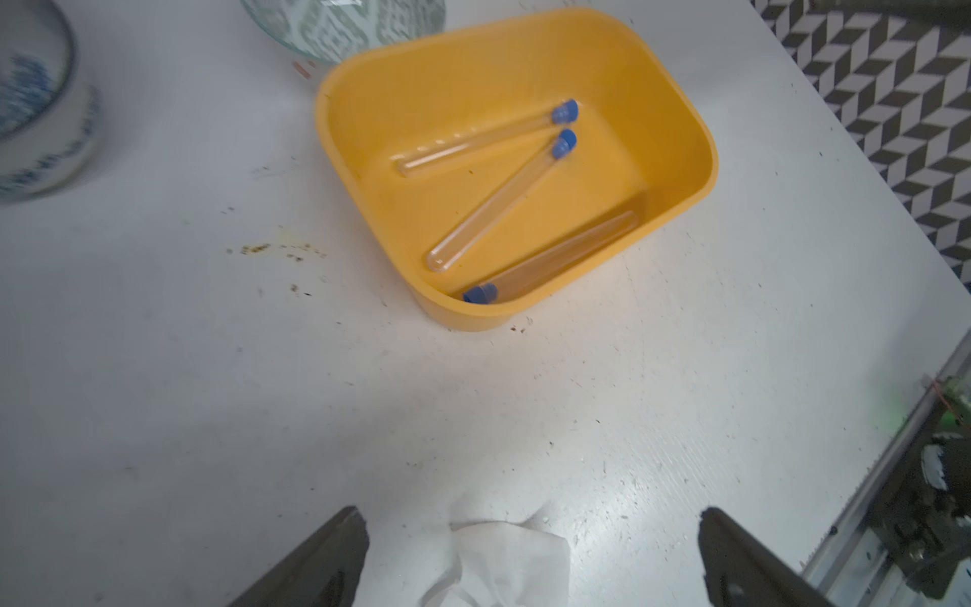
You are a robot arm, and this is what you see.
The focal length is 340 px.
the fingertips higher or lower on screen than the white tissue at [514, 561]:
Higher.
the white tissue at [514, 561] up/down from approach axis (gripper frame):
11.9cm down.
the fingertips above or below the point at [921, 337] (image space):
Below.
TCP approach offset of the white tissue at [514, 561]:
5.6cm.
